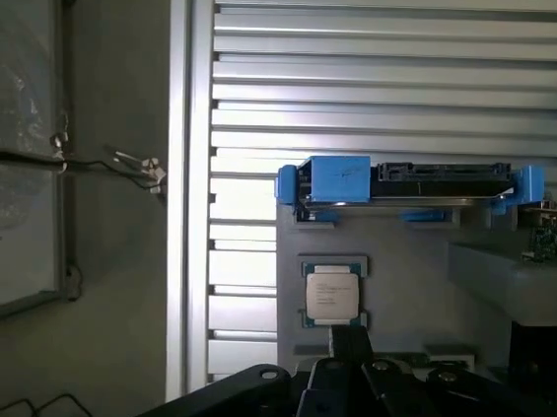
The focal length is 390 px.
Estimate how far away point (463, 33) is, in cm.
32.4
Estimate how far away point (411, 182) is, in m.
0.176
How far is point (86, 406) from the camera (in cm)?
120.5
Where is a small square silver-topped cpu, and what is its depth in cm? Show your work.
Location: (331, 293)
Edge pixels: (306, 297), (358, 297)
Apparent size = 358 − 306 = 52 px
Actual size ≈ 4.2 cm
Depth = focal length × actual size ÷ apparent size = 390 × 4.2 ÷ 52 = 31.5 cm
